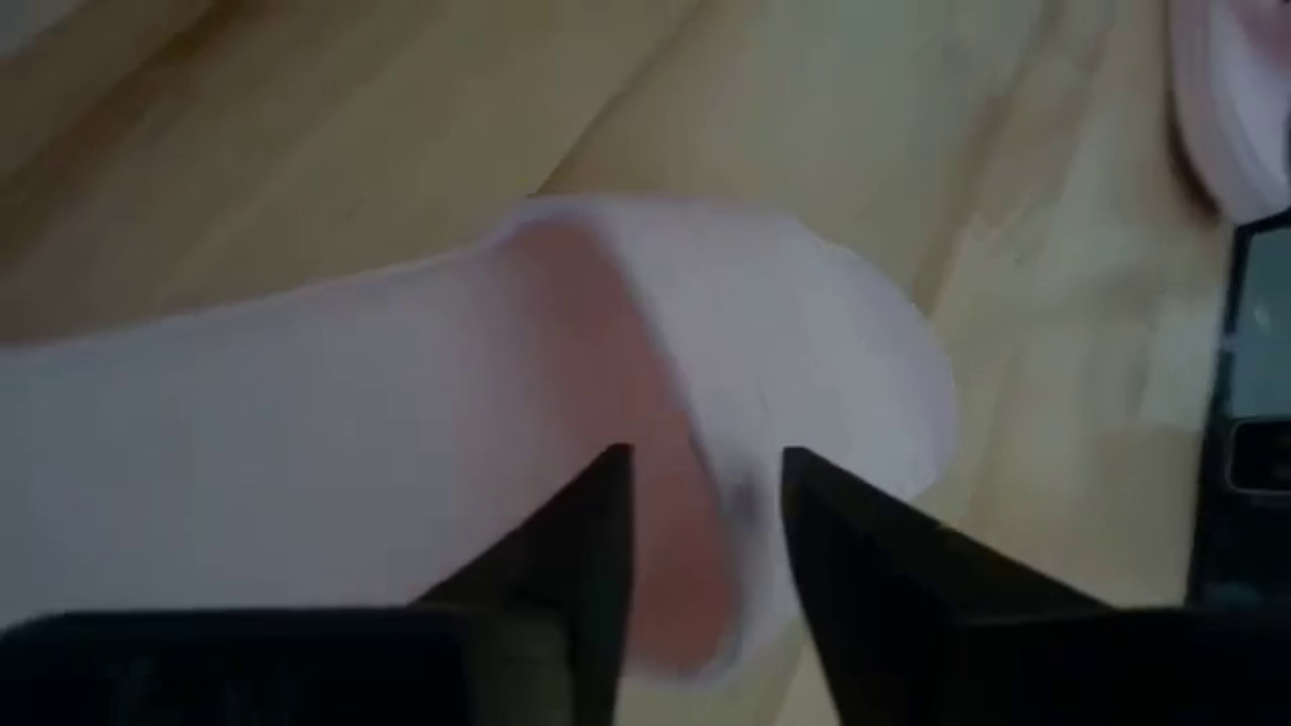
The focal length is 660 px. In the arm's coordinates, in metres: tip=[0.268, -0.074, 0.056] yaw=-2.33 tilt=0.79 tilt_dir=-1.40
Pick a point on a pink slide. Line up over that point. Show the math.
Pink slide: at (279, 450)
Where the gripper would land: (703, 483)
Error right in the image ≈ -0.063 m
Error up in the image ≈ 0.007 m
Image right, in the arm's axes = (cos(yaw), sin(yaw)) = (cos(-2.33), sin(-2.33)) = (-0.688, -0.725)
Image up, in the arm's axes = (-sin(yaw), cos(yaw)) = (0.725, -0.688)
Move = error right × image right + error up × image up = -0.063 × (-0.688, -0.725) + 0.007 × (0.725, -0.688) = (0.048, 0.041) m
Goal = tip + move = (0.268, -0.074) + (0.048, 0.041) = (0.316, -0.033) m
Distance to move = √(0.048² + 0.041²) = 0.063 m
Lined up already (within 0.02 m)? 0.063 ≥ 0.02, so no
